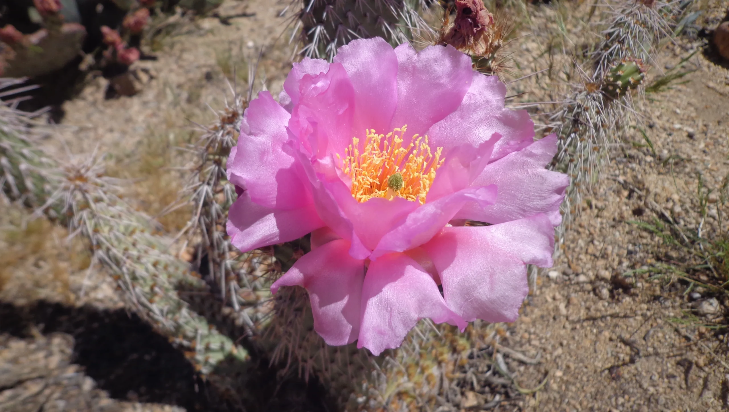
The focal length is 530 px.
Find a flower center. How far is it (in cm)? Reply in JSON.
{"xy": [391, 166], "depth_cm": 13.4}
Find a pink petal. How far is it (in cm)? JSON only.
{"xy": [491, 265], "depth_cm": 10.3}
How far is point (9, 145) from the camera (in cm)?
19.4
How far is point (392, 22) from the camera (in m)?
0.184
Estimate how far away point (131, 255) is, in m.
0.199
